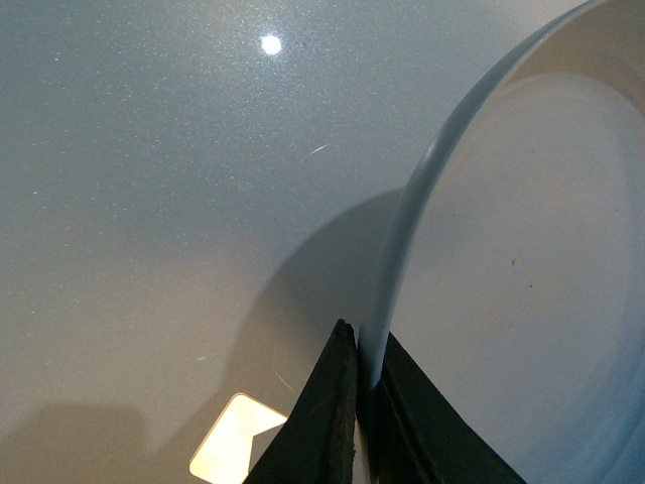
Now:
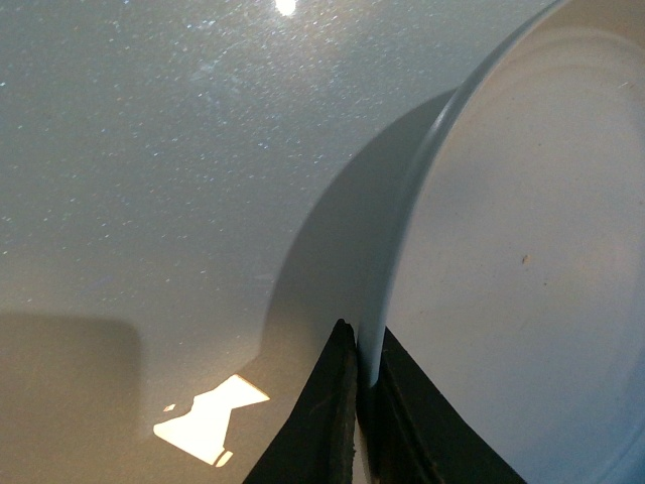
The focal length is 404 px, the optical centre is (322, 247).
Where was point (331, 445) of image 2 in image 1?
on the gripper
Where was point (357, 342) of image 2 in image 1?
on the gripper
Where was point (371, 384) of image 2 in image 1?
on the gripper
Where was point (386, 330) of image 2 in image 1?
on the gripper
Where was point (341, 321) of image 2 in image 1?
on the gripper
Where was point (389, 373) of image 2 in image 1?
on the gripper
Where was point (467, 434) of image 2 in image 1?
on the gripper
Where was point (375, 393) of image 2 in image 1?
on the gripper
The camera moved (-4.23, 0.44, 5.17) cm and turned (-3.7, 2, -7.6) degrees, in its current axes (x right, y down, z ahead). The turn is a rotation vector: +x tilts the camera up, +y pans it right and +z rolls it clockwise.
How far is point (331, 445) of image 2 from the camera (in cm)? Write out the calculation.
Same point in image 1: it moves with the camera, so can't triangulate
Depth by eye ≈ 6.3 cm
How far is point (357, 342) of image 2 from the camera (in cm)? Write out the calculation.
Same point in image 1: it moves with the camera, so can't triangulate
Depth by eye ≈ 8.7 cm
